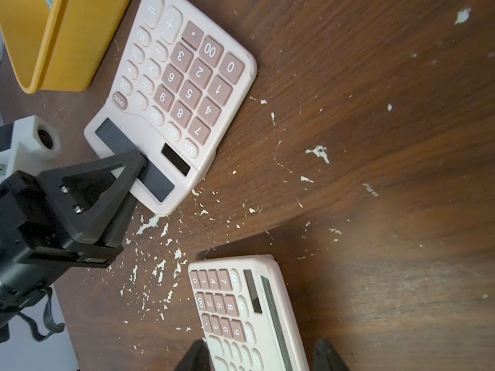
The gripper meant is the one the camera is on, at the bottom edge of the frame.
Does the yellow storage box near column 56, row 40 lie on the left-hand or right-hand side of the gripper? For the yellow storage box near column 56, row 40, it's left.
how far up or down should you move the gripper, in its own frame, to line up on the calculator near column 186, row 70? The gripper's vertical error to the calculator near column 186, row 70, expressed in its own frame, is 9.0 cm up.
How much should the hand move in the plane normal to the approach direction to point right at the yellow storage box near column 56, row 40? You'd move 20.3 cm to the left and 11.6 cm up.
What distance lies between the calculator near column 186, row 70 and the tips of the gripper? About 20.2 cm.
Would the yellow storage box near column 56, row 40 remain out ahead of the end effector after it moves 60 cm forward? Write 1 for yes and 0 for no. 0
